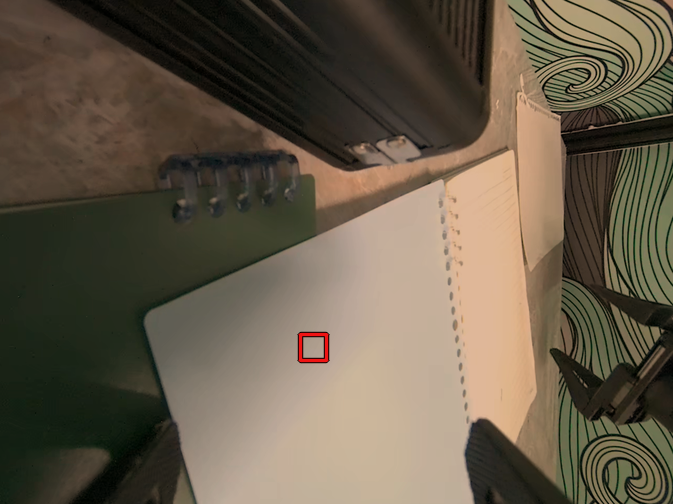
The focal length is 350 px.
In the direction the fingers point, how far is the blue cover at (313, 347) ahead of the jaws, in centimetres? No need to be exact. Around 4 cm.
